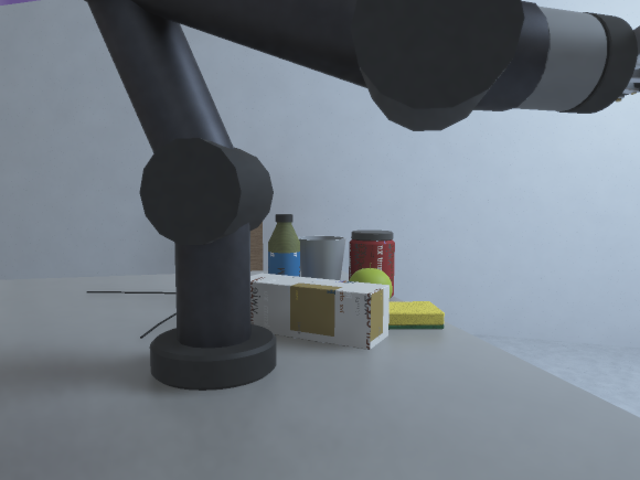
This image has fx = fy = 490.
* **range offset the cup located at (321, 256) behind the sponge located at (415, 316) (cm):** 16.1
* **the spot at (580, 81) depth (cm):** 36.9
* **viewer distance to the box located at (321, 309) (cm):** 63.9
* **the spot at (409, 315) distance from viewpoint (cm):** 70.5
